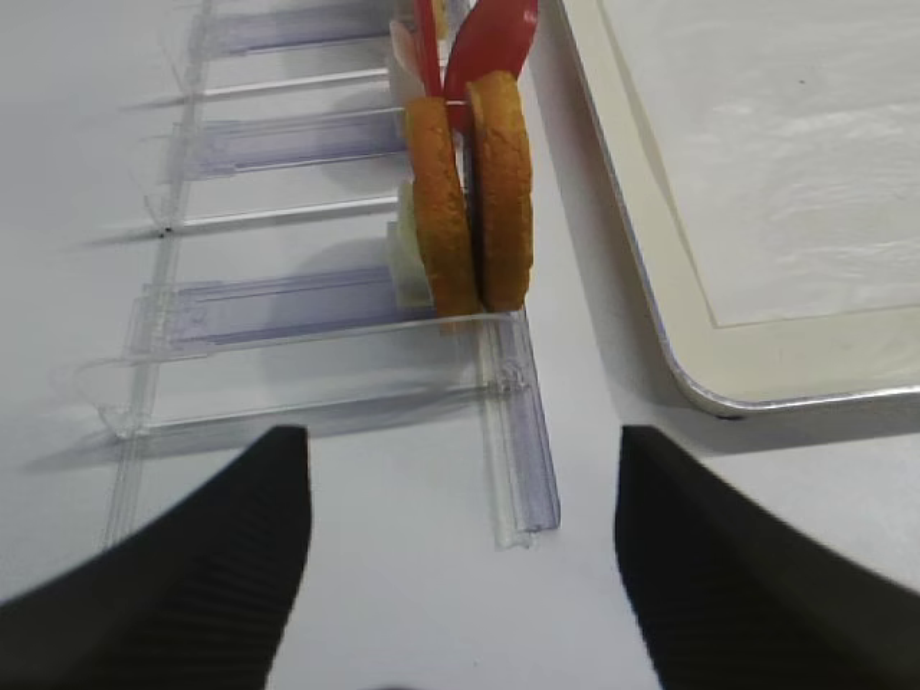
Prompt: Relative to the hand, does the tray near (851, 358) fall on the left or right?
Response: right

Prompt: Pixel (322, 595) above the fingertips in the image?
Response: no

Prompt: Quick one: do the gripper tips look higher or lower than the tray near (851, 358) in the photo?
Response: lower

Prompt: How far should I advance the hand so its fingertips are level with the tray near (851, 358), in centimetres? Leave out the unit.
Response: 17.6

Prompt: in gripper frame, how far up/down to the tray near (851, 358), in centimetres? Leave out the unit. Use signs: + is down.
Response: 6.1

